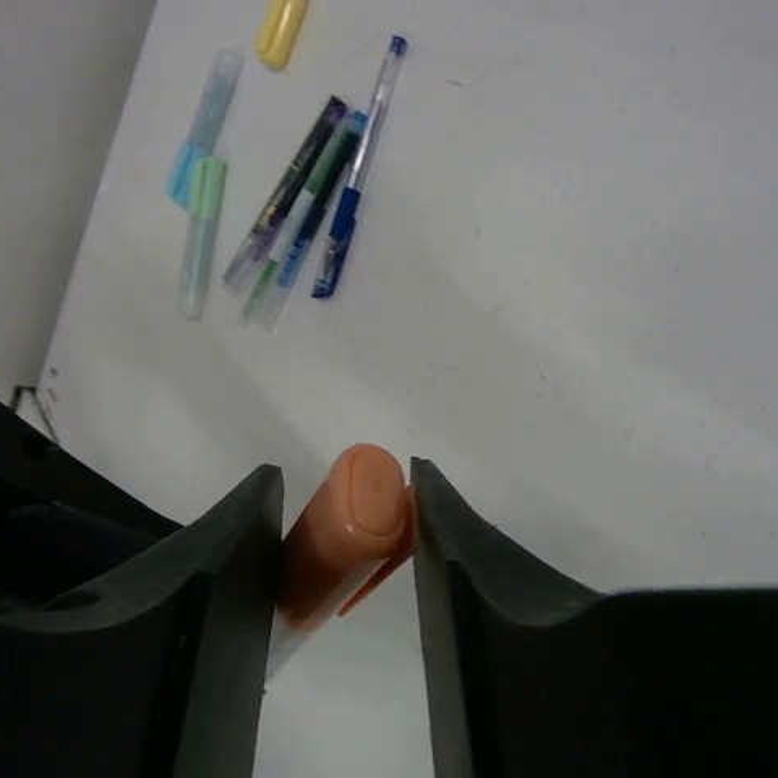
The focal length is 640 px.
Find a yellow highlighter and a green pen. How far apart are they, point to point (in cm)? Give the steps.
Yellow highlighter: at (268, 49), depth: about 41.5 cm
Green pen: at (208, 177), depth: about 45.6 cm
Offset across the image: about 8.6 cm
Depth offset = 45.6 - 41.5 = 4.1 cm
Distance = sqrt(offset across the image^2 + depth offset^2) = sqrt(8.6^2 + 4.1^2) = 9.5 cm
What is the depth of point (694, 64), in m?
0.239
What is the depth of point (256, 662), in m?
0.096
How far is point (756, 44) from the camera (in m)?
0.225
